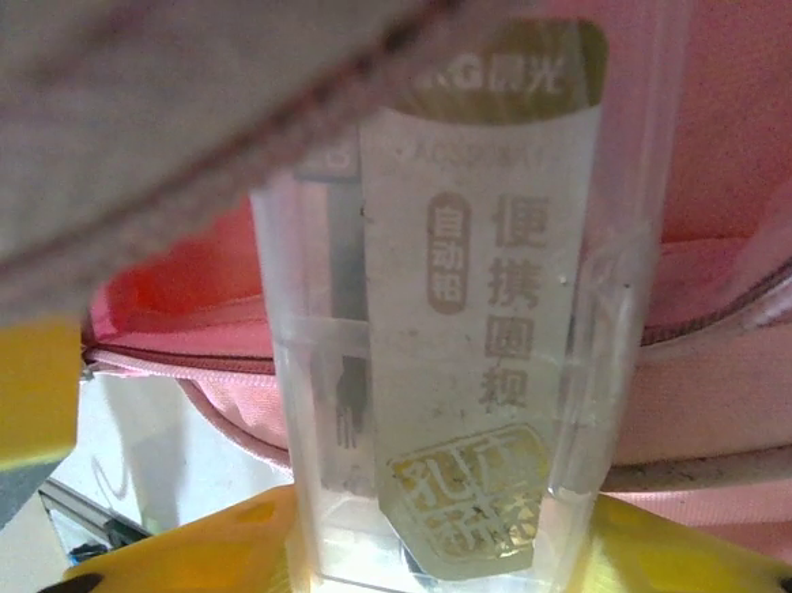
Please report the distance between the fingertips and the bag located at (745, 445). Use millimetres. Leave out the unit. 52
